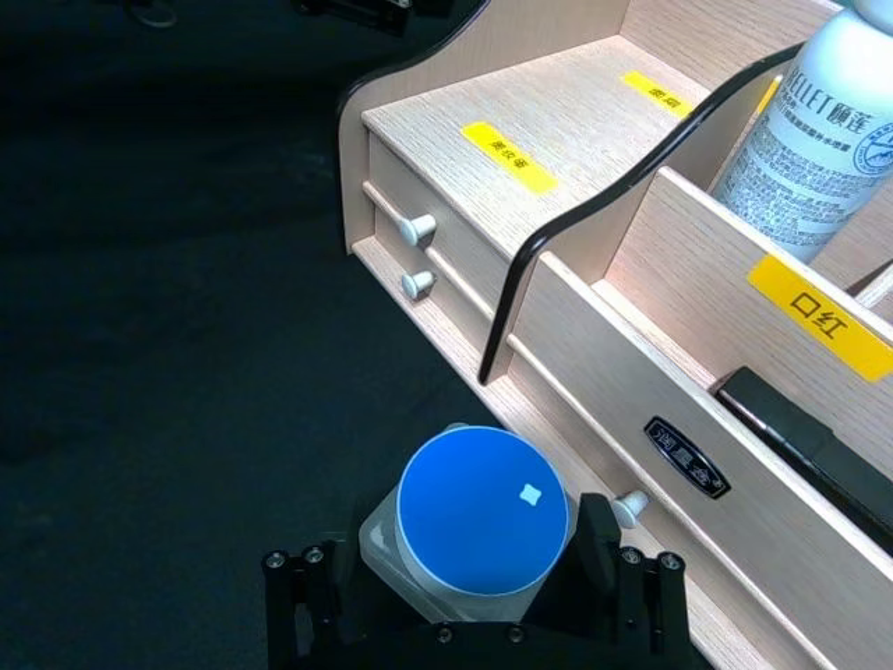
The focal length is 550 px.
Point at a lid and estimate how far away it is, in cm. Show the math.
Position in the image: (482, 501)
Endpoints: (398, 511), (568, 511)
Size in the image = 568 - 398 = 170 px
Real size ≈ 5.4 cm
Depth = focal length × real size / size in the image = 550 × 5.4 / 170 = 17.5 cm
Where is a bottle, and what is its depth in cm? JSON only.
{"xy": [814, 159], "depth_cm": 16.6}
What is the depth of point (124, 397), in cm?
23.9
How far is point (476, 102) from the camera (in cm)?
25.3
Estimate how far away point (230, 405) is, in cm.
24.1
